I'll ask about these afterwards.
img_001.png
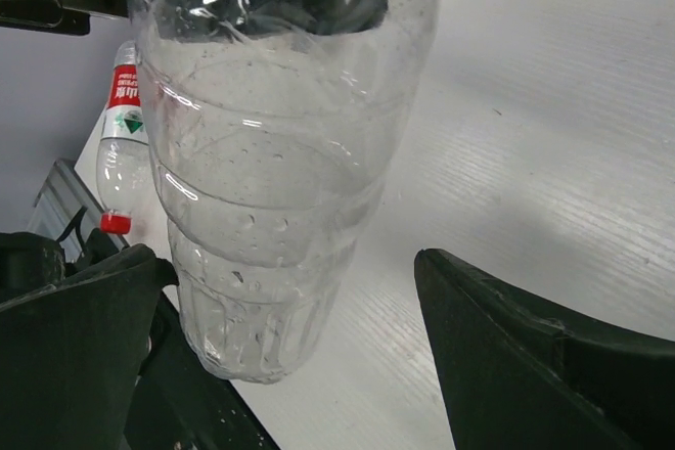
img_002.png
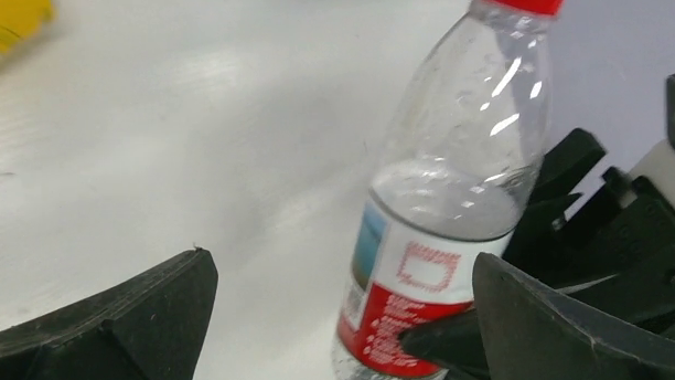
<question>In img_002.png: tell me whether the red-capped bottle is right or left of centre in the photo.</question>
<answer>right</answer>
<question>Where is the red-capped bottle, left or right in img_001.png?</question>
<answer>left</answer>
